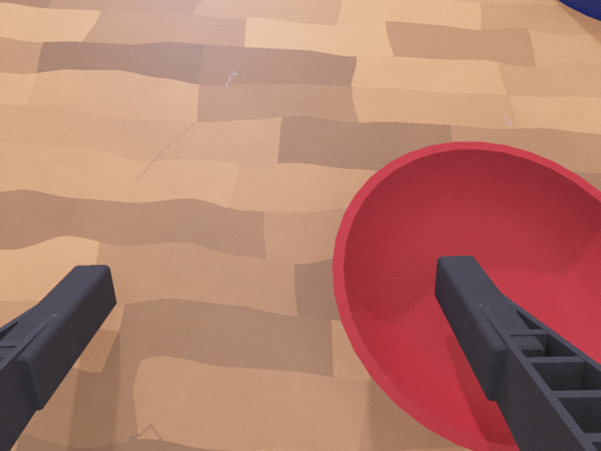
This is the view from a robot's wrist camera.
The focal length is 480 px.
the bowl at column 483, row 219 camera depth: 15cm.
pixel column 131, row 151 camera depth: 16cm.
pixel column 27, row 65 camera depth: 18cm.
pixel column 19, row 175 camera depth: 16cm.
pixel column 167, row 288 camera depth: 14cm.
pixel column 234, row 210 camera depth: 16cm.
